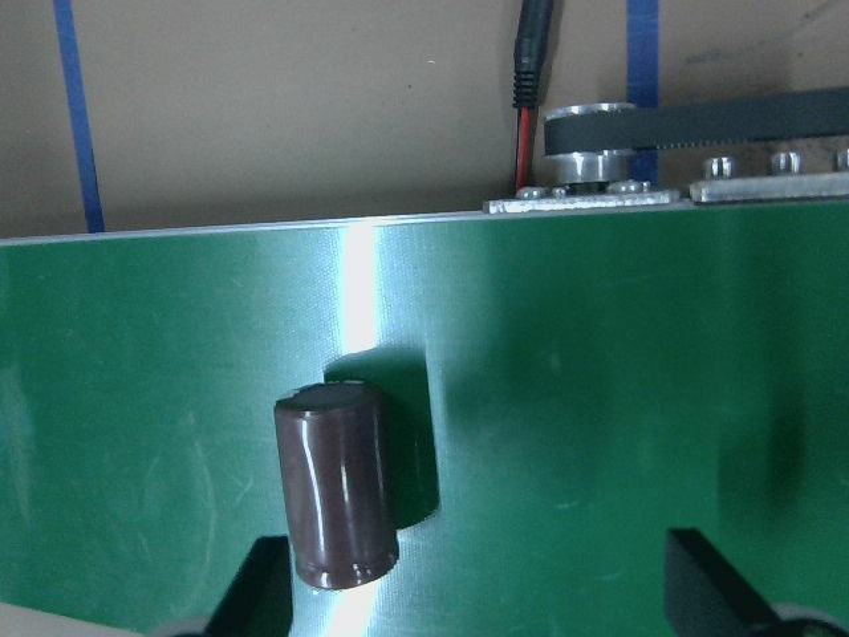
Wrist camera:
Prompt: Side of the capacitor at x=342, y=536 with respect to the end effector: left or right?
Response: left

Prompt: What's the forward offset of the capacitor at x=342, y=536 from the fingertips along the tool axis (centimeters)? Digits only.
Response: 0.8

